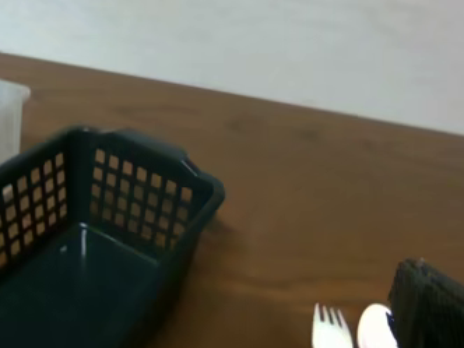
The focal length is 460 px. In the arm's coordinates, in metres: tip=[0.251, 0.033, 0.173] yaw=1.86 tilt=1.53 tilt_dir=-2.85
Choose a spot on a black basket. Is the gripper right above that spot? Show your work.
Black basket: at (71, 228)
Spot straight below the gripper: below the picture
Error right in the picture ≈ -0.072 m
Error up in the picture ≈ 0.209 m
Picture right, in the arm's axes = (cos(yaw), sin(yaw)) = (cos(1.86), sin(1.86)) = (-0.285, 0.958)
Picture up, in the arm's axes = (-sin(yaw), cos(yaw)) = (-0.958, -0.285)
Move = error right * picture right + error up * picture up = -0.072 * (-0.285, 0.958) + 0.209 * (-0.958, -0.285) = (-0.180, -0.129) m
New position = tip + move = (0.251, 0.033) + (-0.180, -0.129) = (0.071, -0.096) m
Length of the move = sqrt((-0.180)^2 + (-0.129)^2) = 0.221 m
Lined up (within 0.02 m)? 0.221 >= 0.02, so no
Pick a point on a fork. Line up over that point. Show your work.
Fork: at (333, 341)
Spot straight below the gripper: below the picture
Error right in the picture ≈ 0.115 m
Error up in the picture ≈ 0.131 m
Picture right, in the arm's axes = (cos(yaw), sin(yaw)) = (cos(1.86), sin(1.86)) = (-0.285, 0.958)
Picture up, in the arm's axes = (-sin(yaw), cos(yaw)) = (-0.958, -0.285)
Move = error right * picture right + error up * picture up = 0.115 * (-0.285, 0.958) + 0.131 * (-0.958, -0.285) = (-0.158, 0.073) m
New position = tip + move = (0.251, 0.033) + (-0.158, 0.073) = (0.093, 0.106) m
Length of the move = sqrt((-0.158)^2 + 0.073^2) = 0.174 m
Lined up already (within 0.02 m)? 0.174 >= 0.02, so no
